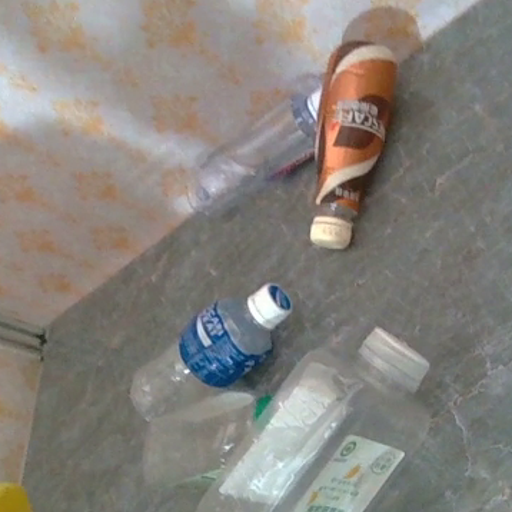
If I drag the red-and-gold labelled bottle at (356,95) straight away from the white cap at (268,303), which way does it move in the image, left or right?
Right.
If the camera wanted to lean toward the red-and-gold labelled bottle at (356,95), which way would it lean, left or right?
Right.
